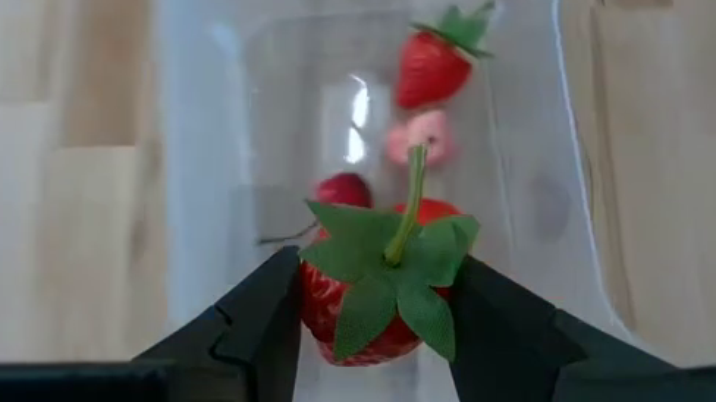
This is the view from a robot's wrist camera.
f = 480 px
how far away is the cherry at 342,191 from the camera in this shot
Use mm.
Close to 200 millimetres.
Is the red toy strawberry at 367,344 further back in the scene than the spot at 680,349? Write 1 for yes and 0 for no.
0
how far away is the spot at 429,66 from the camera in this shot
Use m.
Somewhere near 0.197 metres.
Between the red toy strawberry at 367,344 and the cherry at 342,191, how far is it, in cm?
It's about 11.0 centimetres.
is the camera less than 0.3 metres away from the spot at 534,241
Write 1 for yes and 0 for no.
1
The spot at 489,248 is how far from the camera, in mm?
219 millimetres from the camera.
